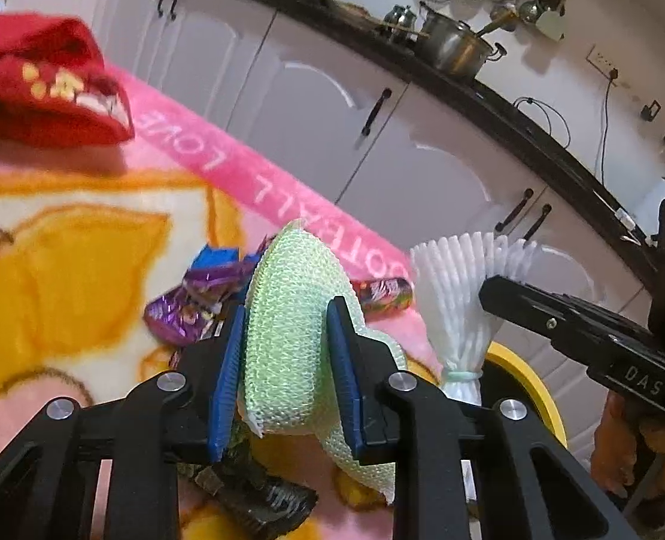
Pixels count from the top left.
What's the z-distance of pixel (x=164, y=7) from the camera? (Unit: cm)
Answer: 86.2
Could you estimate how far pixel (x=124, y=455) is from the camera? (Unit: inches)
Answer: 2.1
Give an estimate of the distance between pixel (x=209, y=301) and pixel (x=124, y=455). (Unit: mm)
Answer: 168
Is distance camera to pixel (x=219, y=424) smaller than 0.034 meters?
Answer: no
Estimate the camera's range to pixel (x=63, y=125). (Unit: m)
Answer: 0.238
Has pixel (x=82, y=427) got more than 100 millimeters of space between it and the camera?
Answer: no
